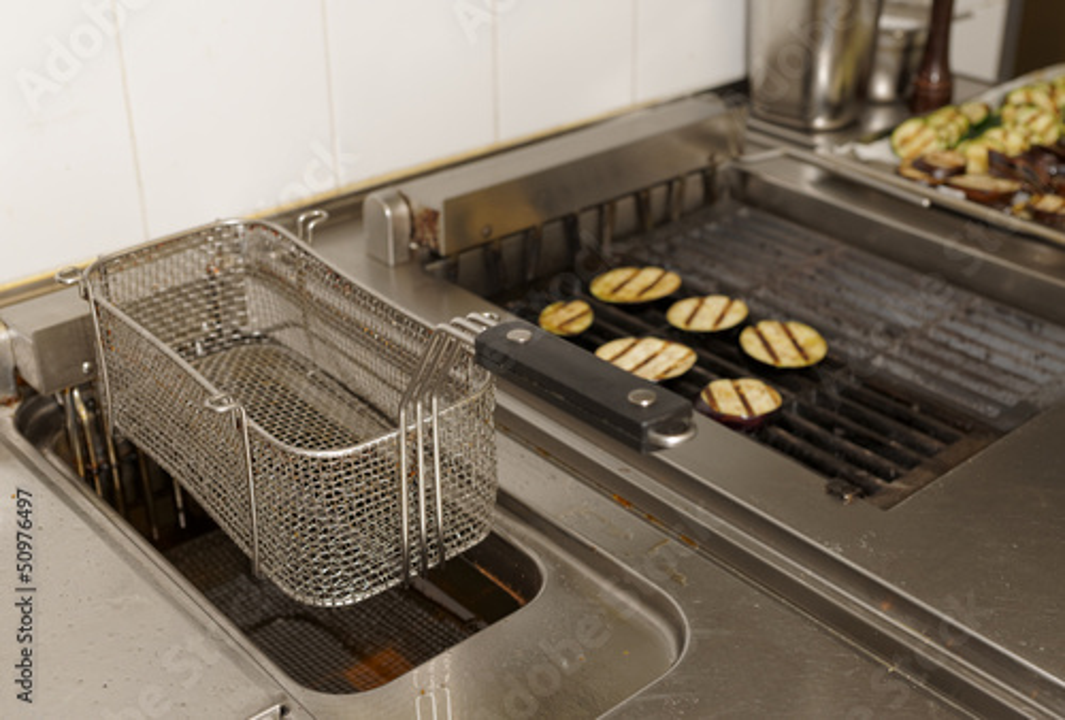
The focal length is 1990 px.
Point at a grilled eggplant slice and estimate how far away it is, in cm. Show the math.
Location: (648, 356)
Endpoints: (597, 350), (693, 363)
Size in the image = √((693 − 597)² + (363 − 350)²) = 97 px
True size ≈ 7.3 cm
Distance from the camera = focal length × true size / size in the image = 1990 × 7.3 / 97 = 149.8 cm
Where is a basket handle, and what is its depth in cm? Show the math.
Location: (586, 386)
Endpoints: (478, 335), (693, 435)
Size in the image = √((693 − 478)² + (435 − 335)²) = 237 px
True size ≈ 13.6 cm
Distance from the camera = focal length × true size / size in the image = 1990 × 13.6 / 237 = 114.2 cm
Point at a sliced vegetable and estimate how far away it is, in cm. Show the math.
Location: (985, 188)
Endpoints: (946, 182), (1017, 192)
Size in the image = √((1017 − 946)² + (192 − 182)²) = 72 px
True size ≈ 6.0 cm
Distance from the camera = focal length × true size / size in the image = 1990 × 6.0 / 72 = 165.8 cm
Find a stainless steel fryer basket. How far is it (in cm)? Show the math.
Location: (292, 407)
Endpoints: (101, 258), (471, 544)
Size in the image = √((471 − 101)² + (544 − 258)²) = 468 px
True size ≈ 32.1 cm
Distance from the camera = focal length × true size / size in the image = 1990 × 32.1 / 468 = 136.5 cm
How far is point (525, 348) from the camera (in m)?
1.177
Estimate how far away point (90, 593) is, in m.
1.276
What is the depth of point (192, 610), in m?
1.261
